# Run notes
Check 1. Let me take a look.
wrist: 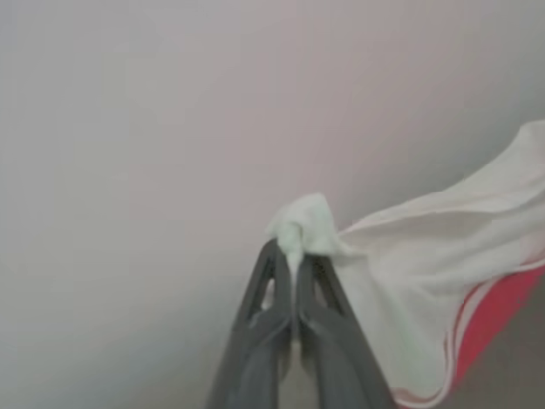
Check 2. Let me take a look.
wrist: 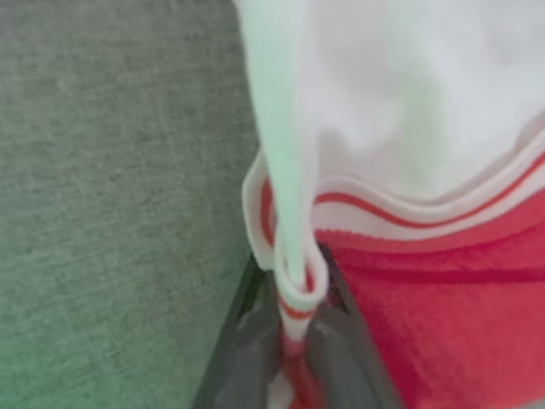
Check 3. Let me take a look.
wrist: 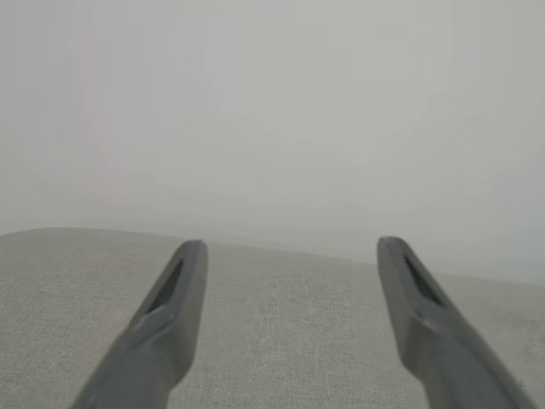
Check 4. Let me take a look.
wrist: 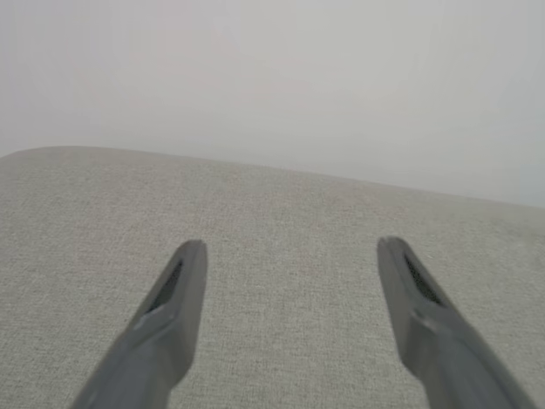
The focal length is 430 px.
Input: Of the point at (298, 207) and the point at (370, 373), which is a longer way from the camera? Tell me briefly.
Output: The point at (298, 207), I'd say.
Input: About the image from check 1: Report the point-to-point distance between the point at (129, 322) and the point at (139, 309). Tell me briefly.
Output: roughly 20 mm
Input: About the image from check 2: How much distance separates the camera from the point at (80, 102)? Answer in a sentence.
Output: The point at (80, 102) sits about 77 mm away.
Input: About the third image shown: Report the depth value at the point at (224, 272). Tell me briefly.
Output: About 437 mm from the camera.
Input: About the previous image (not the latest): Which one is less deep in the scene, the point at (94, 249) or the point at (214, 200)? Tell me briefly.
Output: The point at (94, 249), it seems.
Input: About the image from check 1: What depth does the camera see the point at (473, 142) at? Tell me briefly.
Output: Roughly 496 mm from the viewpoint.
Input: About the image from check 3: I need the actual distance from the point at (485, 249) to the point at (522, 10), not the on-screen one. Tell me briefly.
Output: Around 366 mm, point to point.
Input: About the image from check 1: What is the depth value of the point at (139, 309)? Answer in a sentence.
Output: It's 468 mm away.
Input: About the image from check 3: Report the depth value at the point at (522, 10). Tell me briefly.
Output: Approximately 537 mm.
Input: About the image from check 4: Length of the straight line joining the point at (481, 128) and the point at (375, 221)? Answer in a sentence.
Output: That's roughly 367 mm.
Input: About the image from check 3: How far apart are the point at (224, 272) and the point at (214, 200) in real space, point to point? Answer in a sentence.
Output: It's about 227 mm.
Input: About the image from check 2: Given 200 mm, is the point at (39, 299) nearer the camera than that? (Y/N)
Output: Y.
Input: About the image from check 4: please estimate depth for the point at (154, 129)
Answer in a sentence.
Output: It's roughly 644 mm from the lens.
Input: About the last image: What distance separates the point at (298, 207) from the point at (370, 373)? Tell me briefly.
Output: Around 181 mm.
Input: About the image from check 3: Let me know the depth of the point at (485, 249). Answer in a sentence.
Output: The point at (485, 249) sits about 694 mm away.
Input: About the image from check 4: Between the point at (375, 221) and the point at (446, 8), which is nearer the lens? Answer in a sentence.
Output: The nearer one is the point at (375, 221).
